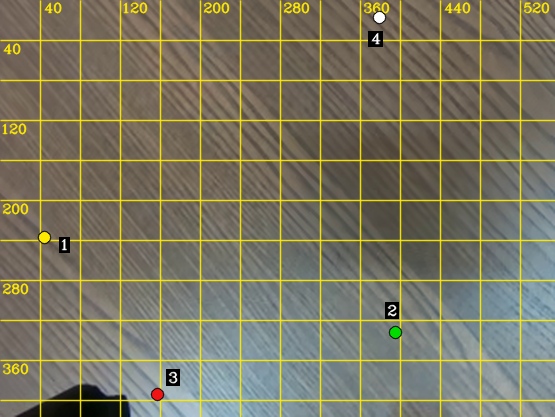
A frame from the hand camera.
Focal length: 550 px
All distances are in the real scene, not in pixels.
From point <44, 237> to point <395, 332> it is 0.238 m.
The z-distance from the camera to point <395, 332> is 0.319 m.
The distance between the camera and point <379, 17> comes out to 0.312 m.
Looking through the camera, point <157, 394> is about 0.373 m away.
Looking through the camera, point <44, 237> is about 0.393 m away.
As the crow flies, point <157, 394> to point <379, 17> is 0.273 m.
